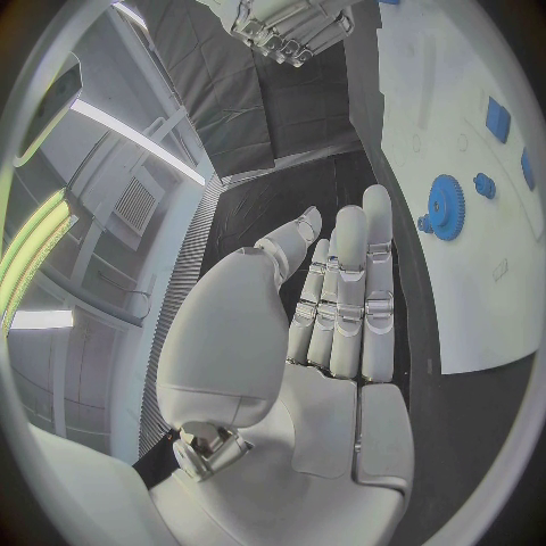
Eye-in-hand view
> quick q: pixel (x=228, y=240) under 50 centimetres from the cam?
no
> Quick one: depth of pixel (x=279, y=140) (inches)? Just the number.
43.4
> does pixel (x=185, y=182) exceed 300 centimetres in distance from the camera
no
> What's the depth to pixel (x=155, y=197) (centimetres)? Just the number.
170.3
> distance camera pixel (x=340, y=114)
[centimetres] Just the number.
85.2
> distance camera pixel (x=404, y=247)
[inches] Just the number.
9.9
